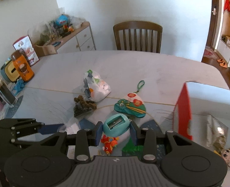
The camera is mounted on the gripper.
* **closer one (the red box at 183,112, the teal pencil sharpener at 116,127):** the teal pencil sharpener
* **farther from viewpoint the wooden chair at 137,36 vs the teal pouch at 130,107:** the wooden chair
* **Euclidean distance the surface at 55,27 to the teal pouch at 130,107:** 46.9 in
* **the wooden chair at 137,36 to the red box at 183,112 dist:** 39.6 in
